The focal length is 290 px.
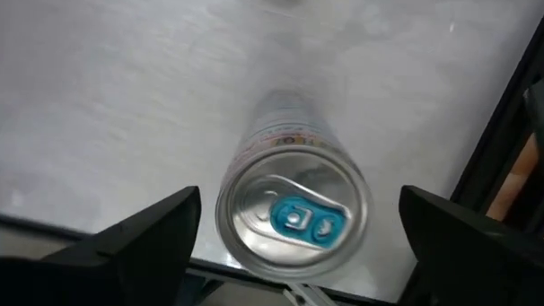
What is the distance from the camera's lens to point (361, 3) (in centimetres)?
19.0

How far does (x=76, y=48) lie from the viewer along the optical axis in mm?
208

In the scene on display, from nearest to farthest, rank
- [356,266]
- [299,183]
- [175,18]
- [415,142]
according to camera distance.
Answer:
[299,183], [175,18], [415,142], [356,266]

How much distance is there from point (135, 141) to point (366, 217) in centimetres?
19.6

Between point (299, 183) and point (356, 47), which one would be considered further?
point (356, 47)

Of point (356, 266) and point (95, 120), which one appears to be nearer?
point (95, 120)

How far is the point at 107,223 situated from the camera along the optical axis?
255 millimetres

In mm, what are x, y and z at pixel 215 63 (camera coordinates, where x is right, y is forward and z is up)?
(-40, 207, 64)

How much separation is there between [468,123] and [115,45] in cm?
26.5

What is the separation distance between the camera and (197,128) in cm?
22.4

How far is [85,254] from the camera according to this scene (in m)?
0.057

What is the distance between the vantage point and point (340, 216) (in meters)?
0.093

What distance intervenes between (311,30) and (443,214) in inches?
6.03

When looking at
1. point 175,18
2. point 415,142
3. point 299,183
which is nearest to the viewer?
point 299,183

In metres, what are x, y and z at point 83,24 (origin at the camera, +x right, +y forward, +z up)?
(-0.132, 0.203, 0.090)

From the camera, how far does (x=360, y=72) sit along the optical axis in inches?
8.07

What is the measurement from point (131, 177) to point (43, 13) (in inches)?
5.13

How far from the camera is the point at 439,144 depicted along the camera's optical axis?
0.220 meters

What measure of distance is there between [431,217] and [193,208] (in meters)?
0.075

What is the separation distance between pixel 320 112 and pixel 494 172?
5.51 inches

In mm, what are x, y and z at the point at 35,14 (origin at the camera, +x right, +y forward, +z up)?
(-165, 202, 96)

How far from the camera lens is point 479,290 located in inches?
2.88

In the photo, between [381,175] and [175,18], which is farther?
[381,175]
